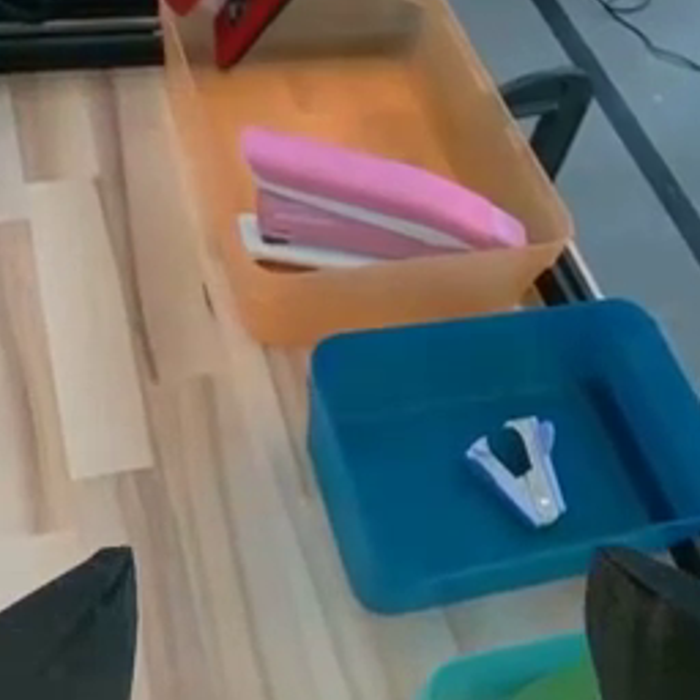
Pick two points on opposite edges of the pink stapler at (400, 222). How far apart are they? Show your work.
True size ≈ 14.1 cm
Edge pixels: (257, 192), (503, 245)
Size in pixels = √((503 − 257)² + (245 − 192)²) = 252 px
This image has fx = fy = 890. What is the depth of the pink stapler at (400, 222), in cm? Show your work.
Distance from the camera = focal length × true size ÷ size in pixels = 890 × 14.1 ÷ 252 = 49.8 cm
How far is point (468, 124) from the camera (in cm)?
57.9
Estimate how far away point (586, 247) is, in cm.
179.3
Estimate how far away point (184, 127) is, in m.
0.553
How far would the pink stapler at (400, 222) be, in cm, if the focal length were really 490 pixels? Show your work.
Distance from the camera = focal length × true size ÷ size in pixels = 490 × 14.1 ÷ 252 = 27.4 cm
